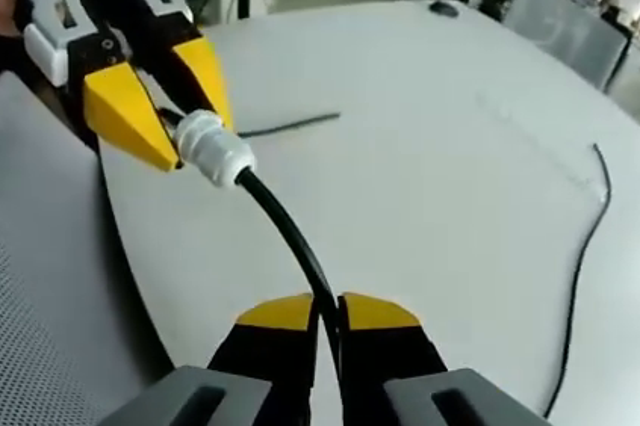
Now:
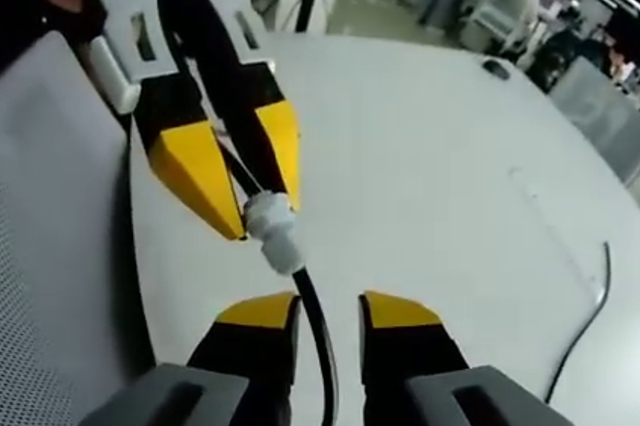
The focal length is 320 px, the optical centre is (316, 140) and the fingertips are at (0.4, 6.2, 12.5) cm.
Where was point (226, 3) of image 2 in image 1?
out of view
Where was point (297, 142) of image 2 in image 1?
[220, 71]
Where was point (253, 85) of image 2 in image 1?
[169, 29]
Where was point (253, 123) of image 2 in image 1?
[172, 58]
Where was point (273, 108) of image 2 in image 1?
[191, 44]
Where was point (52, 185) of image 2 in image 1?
[34, 211]
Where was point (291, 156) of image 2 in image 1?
[215, 82]
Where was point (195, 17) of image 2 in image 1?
out of view
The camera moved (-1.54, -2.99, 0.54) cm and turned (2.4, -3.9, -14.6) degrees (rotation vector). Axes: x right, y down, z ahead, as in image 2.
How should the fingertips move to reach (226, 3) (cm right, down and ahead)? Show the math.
Same point in image 1: out of view, so can't triangulate
Depth ≈ 14.3 cm
Right of the camera ≈ -4.4 cm
Down from the camera ≈ -6.7 cm
Offset = (right, down, depth) - fingertips = (-4.4, -6.7, 14.3) - (0.4, 6.2, 12.5) = (-4.8, -12.9, 1.8) cm
Would the fingertips close on that exact spot? no
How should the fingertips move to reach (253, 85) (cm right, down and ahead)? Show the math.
Same point in image 1: (169, 29)
Lens distortion: too large to triangulate
Depth ≈ 13.6 cm
Right of the camera = (x - centre x) × depth / focal length = (253 - 316) × 13.6 / 320 = -2.7 cm
Down from the camera = (y - centre y) × depth / focal length = (85 - 140) × 13.6 / 320 = -2.3 cm
Offset = (right, down, depth) - fingertips = (-2.7, -2.3, 13.6) - (0.4, 6.2, 12.5) = (-3.1, -8.5, 1.1) cm
Would the fingertips close on that exact spot? no
